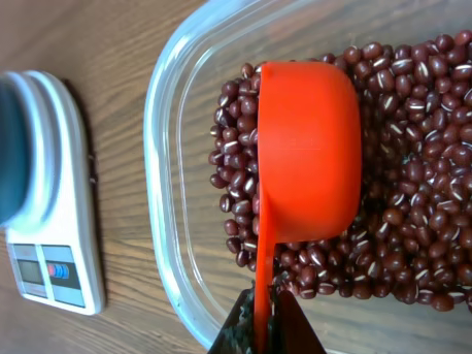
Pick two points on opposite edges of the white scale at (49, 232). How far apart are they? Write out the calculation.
Physical size ≈ 21.6 cm
Opposite edges: (32, 71), (60, 308)
Size in the image = √((60 - 32)² + (308 - 71)²) = 239 px
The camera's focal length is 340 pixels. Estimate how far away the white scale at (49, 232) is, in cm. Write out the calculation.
Distance = focal length × physical size / size in the image = 340 × 21.6 / 239 = 30.7 cm
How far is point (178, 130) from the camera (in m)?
0.224
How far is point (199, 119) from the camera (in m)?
0.213
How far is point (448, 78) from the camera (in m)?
0.116
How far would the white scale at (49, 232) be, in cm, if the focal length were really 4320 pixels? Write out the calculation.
Distance = focal length × physical size / size in the image = 4320 × 21.6 / 239 = 390.4 cm
